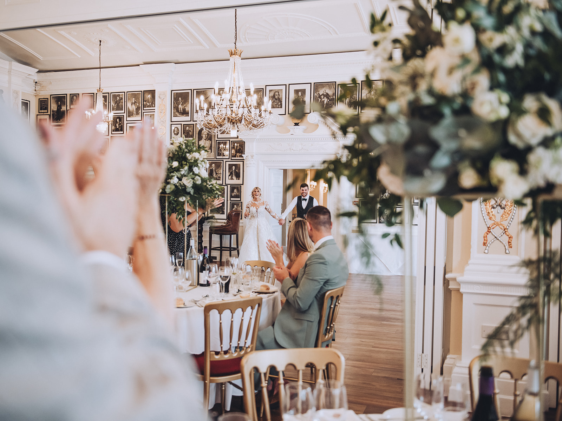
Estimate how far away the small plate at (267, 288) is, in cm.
407.8
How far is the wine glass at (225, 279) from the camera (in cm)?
390.4
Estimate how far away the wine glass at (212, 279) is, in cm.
411.7
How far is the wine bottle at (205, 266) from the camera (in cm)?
435.5
